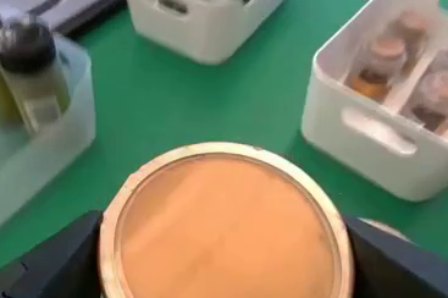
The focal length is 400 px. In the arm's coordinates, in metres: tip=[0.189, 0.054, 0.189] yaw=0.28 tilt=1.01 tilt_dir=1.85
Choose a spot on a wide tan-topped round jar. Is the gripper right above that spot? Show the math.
Wide tan-topped round jar: pixel (221, 246)
Where the gripper would land: (205, 232)
Error right in the picture: about 0.002 m
Error up in the picture: about -0.012 m
Picture right, in the arm's axes = (cos(yaw), sin(yaw)) = (cos(0.28), sin(0.28)) = (0.961, 0.276)
Picture up, in the arm's axes = (-sin(yaw), cos(yaw)) = (-0.276, 0.961)
Move = error right * picture right + error up * picture up = 0.002 * (0.961, 0.276) + (-0.012) * (-0.276, 0.961) = (0.005, -0.011) m
Target = tip + move = (0.189, 0.054) + (0.005, -0.011) = (0.194, 0.043) m
Length of the move = sqrt(0.005^2 + (-0.011)^2) = 0.012 m
Lined up (within 0.02 m)? 0.012 < 0.02, so yes
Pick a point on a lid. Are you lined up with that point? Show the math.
Lid: pixel (108, 275)
Where the gripper would land: (205, 232)
Error right in the picture: about -0.023 m
Error up in the picture: about -0.019 m
Picture right, in the arm's axes = (cos(yaw), sin(yaw)) = (cos(0.28), sin(0.28)) = (0.961, 0.276)
Picture up, in the arm's axes = (-sin(yaw), cos(yaw)) = (-0.276, 0.961)
Move = error right * picture right + error up * picture up = -0.023 * (0.961, 0.276) + (-0.019) * (-0.276, 0.961) = (-0.017, -0.025) m
Target = tip + move = (0.189, 0.054) + (-0.017, -0.025) = (0.172, 0.029) m
Length of the move = sqrt((-0.017)^2 + (-0.025)^2) = 0.030 m
Lined up (within 0.02 m)? 0.030 >= 0.02, so no
